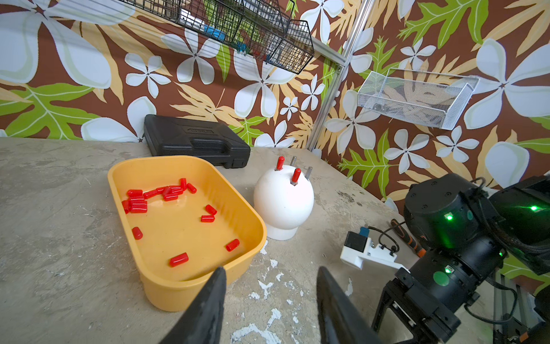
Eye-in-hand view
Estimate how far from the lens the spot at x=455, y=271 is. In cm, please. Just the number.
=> 22.9
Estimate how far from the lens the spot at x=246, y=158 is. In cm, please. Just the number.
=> 54.7
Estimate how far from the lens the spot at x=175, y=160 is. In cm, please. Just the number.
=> 37.1
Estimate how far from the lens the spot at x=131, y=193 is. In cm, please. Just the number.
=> 32.6
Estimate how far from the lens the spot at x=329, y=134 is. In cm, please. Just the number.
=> 93.4
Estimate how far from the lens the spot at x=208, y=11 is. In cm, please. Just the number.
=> 47.9
